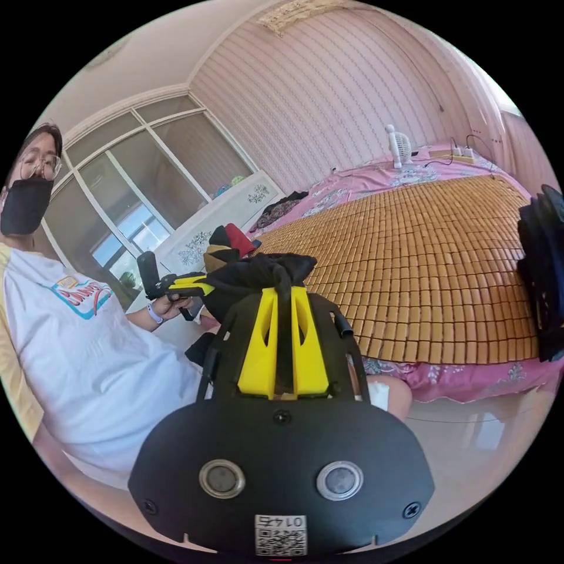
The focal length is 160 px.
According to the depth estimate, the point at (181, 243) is 133 centimetres from the camera.
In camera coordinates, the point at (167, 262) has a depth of 126 centimetres.
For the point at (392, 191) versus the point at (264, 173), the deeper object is the point at (264, 173).
